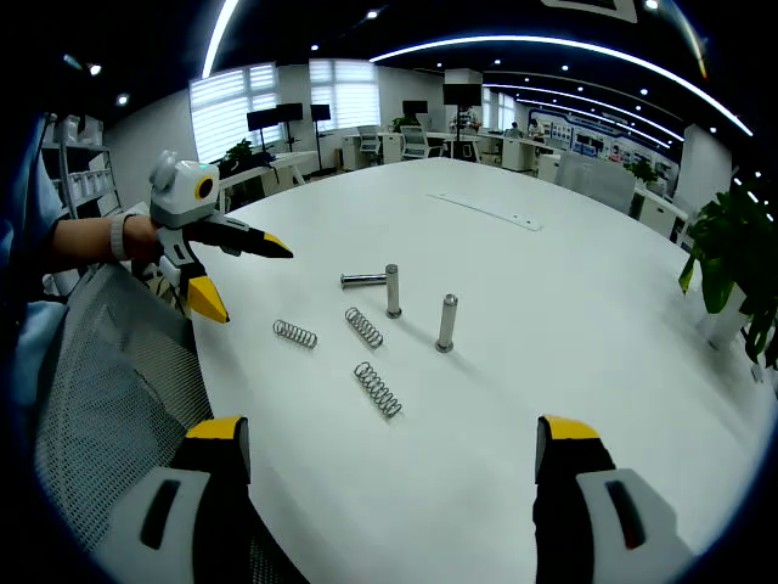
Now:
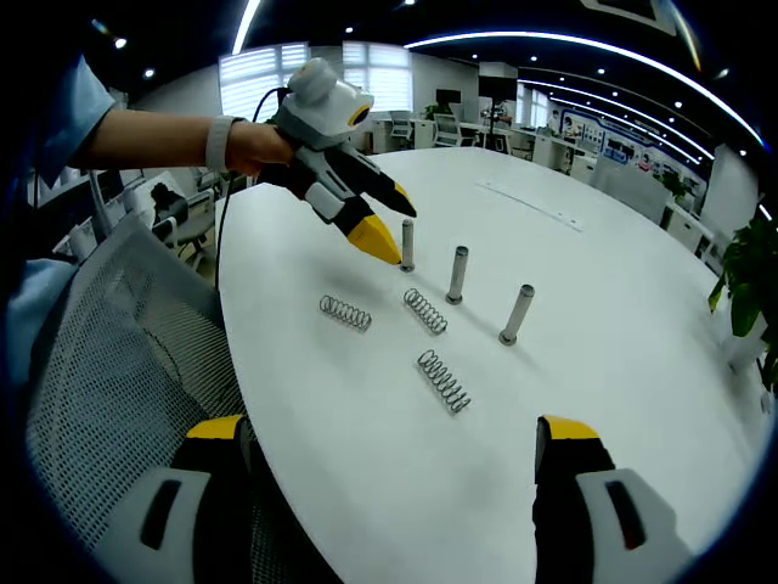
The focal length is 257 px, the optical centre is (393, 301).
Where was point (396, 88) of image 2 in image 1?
[364, 103]
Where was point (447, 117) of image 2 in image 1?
[414, 128]
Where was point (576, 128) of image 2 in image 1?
[543, 127]
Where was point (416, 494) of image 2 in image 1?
[354, 491]
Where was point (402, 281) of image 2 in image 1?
[347, 301]
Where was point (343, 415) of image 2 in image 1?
[291, 423]
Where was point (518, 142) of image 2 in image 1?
[486, 147]
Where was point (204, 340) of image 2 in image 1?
[180, 365]
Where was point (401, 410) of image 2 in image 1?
[341, 417]
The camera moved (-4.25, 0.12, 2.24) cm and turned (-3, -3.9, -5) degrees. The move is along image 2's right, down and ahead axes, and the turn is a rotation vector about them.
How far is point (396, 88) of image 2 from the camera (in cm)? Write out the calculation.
Same point in image 1: (364, 103)
Lens distortion: too large to triangulate
Estimated depth ≈ 383.8 cm
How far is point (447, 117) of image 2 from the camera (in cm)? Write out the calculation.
Same point in image 1: (414, 128)
Lens distortion: too large to triangulate
Estimated depth ≈ 286.9 cm
